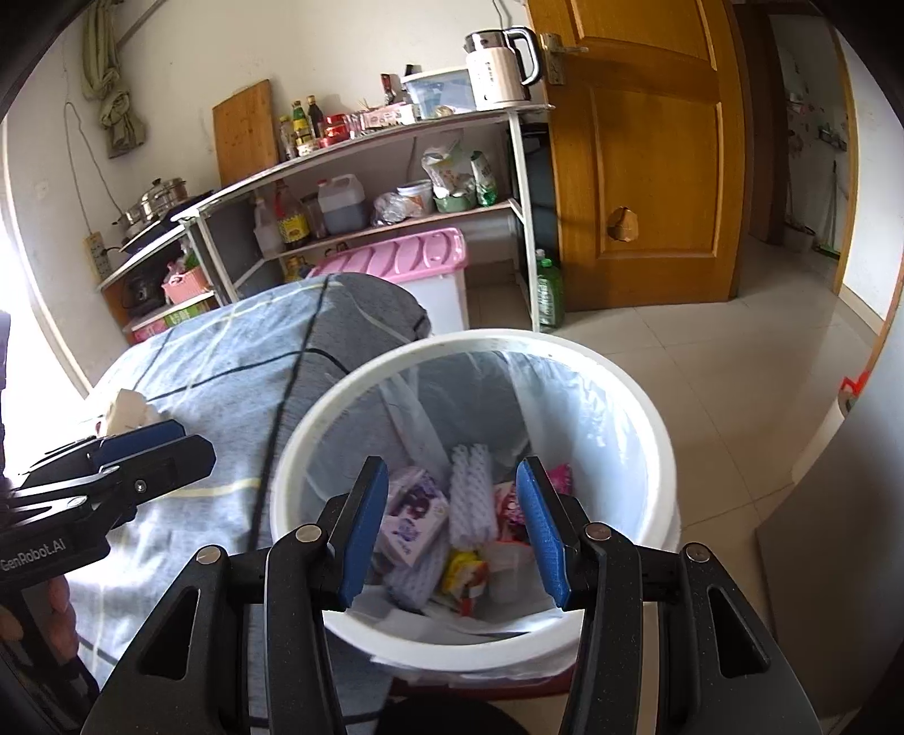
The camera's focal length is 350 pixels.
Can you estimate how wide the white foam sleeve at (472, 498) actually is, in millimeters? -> 38 millimeters
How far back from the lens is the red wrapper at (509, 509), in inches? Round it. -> 11 inches
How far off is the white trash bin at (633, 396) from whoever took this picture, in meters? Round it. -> 0.20 meters
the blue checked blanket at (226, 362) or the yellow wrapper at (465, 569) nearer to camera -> The yellow wrapper
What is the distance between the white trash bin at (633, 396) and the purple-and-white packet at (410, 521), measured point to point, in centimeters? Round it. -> 18 centimeters
